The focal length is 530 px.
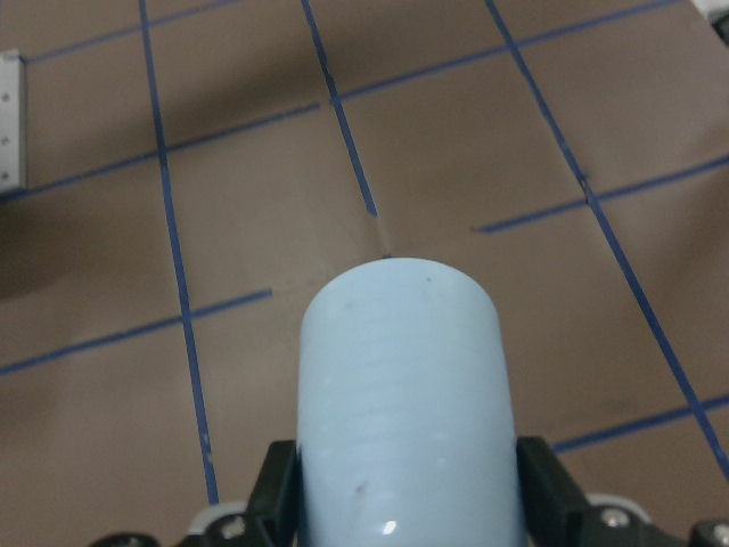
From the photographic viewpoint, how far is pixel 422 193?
2.041ft

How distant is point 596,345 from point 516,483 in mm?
443

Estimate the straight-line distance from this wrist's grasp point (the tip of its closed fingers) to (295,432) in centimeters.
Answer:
40.5

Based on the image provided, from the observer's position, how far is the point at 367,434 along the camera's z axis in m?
0.130

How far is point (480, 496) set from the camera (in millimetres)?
124

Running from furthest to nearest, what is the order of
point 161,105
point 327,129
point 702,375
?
point 161,105
point 327,129
point 702,375

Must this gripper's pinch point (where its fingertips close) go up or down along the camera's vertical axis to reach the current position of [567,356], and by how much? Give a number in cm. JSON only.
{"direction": "down", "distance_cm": 2.6}

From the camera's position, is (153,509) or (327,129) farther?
(327,129)

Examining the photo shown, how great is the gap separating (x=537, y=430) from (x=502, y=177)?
0.283m

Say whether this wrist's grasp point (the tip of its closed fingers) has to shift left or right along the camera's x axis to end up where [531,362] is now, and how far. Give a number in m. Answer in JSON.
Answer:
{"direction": "right", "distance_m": 0.155}

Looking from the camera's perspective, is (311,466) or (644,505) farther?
(644,505)

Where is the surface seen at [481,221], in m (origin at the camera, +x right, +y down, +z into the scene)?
(0.129, -0.059, 0.599)

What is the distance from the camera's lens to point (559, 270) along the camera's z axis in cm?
56.8

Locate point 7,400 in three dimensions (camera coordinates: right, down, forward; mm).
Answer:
(-405, 143, 594)

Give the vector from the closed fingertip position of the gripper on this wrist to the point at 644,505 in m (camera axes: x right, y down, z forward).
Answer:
(0.241, 0.154, 0.320)

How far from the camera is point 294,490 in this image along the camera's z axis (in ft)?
0.458

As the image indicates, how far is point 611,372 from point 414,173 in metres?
0.305

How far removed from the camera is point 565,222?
58.6 centimetres

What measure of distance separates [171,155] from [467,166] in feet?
1.242

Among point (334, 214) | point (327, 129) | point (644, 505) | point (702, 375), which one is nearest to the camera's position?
point (644, 505)

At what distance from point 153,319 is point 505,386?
53.6 cm

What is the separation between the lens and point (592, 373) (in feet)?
1.728

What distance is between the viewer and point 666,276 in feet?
1.808

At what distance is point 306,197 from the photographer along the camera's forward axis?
2.098 ft

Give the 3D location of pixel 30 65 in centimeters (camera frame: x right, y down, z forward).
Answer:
(-50.1, -31.0, 78.3)

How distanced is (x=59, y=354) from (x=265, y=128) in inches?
14.43

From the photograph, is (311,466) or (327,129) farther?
(327,129)
